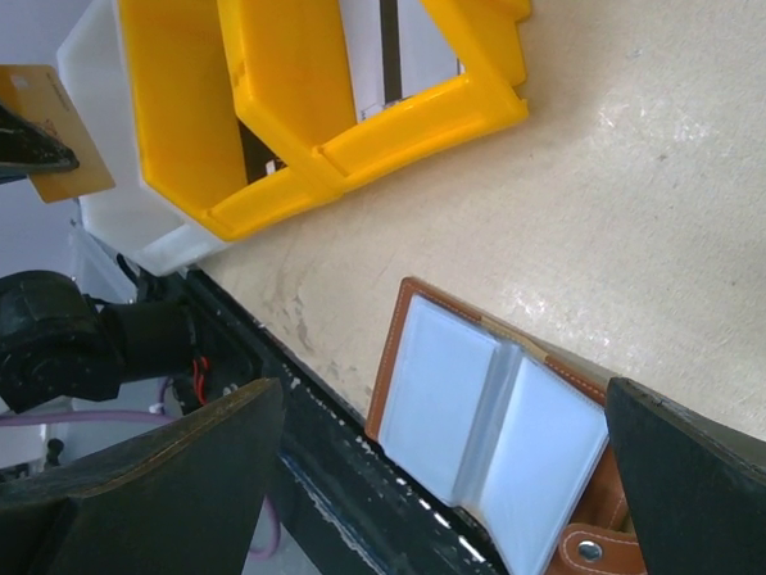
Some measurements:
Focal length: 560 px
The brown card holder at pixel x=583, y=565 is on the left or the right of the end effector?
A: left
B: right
B
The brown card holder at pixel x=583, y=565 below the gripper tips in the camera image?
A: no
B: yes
B
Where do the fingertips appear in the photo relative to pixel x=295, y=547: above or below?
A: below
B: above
B
